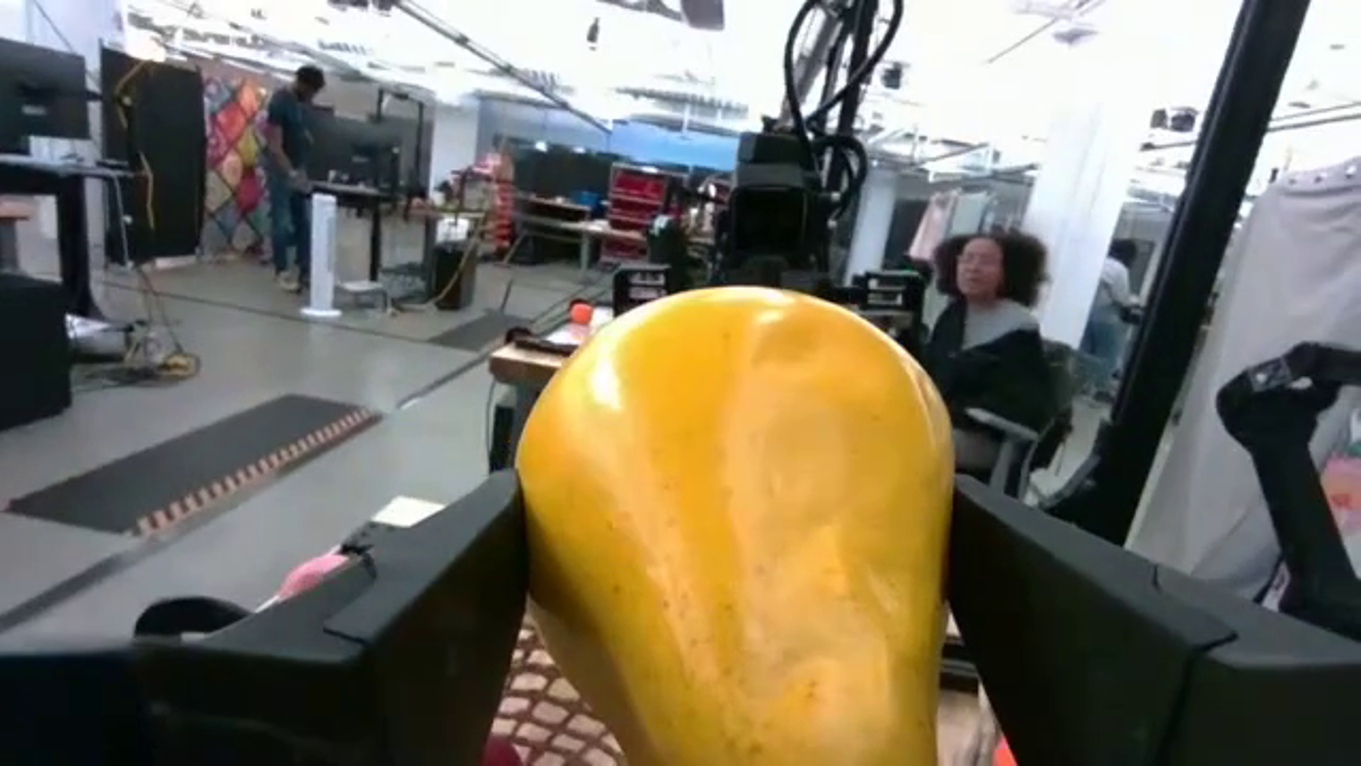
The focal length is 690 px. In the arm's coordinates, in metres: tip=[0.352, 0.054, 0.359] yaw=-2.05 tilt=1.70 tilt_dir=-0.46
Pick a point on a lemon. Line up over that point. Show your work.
Lemon: pixel (732, 522)
Going straight down, the gripper lands at: (748, 508)
Error right in the image ≈ -0.005 m
Error up in the image ≈ -0.024 m
Image right, in the arm's axes = (cos(yaw), sin(yaw)) = (cos(-2.05), sin(-2.05)) = (-0.461, -0.887)
Image up, in the arm's axes = (-sin(yaw), cos(yaw)) = (0.887, -0.461)
Move = error right · image right + error up · image up = -0.005 · (-0.461, -0.887) + (-0.024) · (0.887, -0.461) = (-0.019, 0.015) m
New position = tip + move = (0.352, 0.054) + (-0.019, 0.015) = (0.333, 0.069) m
Length of the move = √((-0.019)² + 0.015²) = 0.024 m
Already lined up (within 0.02 m)? 0.024 ≥ 0.02, so no
